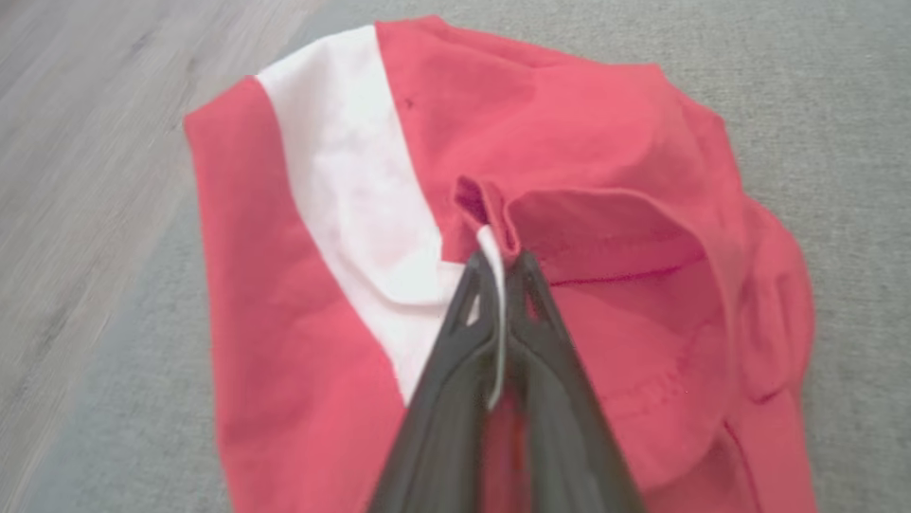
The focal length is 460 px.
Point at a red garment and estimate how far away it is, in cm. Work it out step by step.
Pixel: (614, 138)
Endpoints: (207, 280), (809, 280)
Size in the image = 809 - 207 = 602 px
Real size ≈ 15.1 cm
Depth = focal length · real size / size in the image = 460 · 15.1 / 602 = 11.5 cm
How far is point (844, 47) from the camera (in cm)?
17.7
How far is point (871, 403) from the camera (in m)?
0.114
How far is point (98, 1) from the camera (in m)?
1.012
